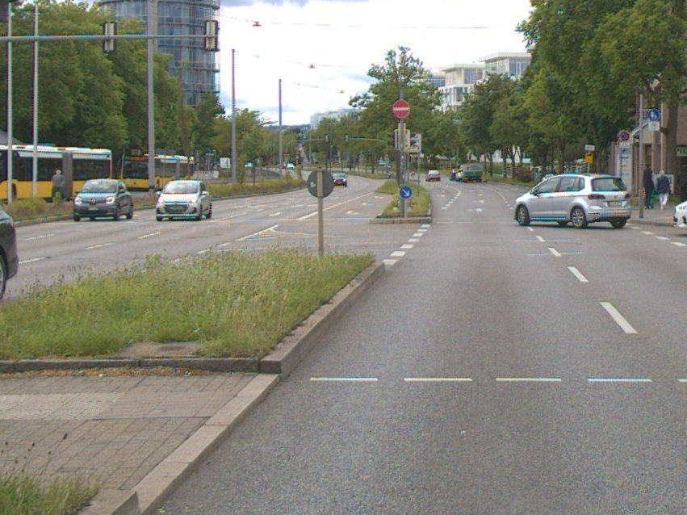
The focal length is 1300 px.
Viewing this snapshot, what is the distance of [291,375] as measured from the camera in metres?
10.0

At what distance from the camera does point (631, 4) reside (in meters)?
59.1

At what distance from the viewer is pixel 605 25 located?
58542mm

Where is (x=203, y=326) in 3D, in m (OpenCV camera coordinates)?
(-1.15, 0.54, 11.13)

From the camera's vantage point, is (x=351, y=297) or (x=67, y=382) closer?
(x=67, y=382)

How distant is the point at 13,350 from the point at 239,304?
297cm

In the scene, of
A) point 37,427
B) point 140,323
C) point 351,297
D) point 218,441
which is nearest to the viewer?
point 218,441

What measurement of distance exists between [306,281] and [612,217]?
24065 mm

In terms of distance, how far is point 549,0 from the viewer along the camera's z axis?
61.3 m

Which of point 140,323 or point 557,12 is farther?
point 557,12

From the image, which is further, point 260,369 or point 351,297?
point 351,297

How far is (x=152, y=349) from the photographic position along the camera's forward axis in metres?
10.4

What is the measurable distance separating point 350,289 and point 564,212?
938 inches

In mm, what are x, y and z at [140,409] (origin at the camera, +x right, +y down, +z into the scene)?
(-1259, 909, 8542)

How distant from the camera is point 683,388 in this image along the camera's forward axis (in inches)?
372

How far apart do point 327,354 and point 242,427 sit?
3.22 metres

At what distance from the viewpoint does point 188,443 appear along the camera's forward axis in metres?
7.46

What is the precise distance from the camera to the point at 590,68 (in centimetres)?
5962

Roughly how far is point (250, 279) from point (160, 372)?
4.36 meters

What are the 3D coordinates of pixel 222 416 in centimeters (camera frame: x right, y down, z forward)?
(-72, 92, 818)

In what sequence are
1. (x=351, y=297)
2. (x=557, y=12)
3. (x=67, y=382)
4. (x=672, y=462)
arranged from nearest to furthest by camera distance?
(x=672, y=462)
(x=67, y=382)
(x=351, y=297)
(x=557, y=12)

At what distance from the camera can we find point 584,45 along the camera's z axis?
5892cm

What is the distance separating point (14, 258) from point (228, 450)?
909cm
